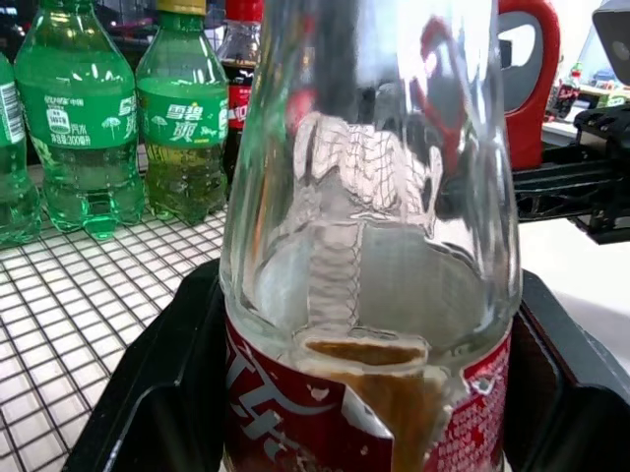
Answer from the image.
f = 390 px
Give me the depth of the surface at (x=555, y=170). Approximately 16.2 cm
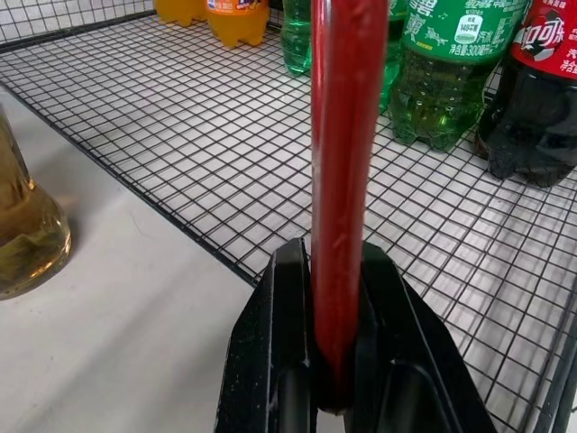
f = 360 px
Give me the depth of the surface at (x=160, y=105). Approximately 28.2 cm
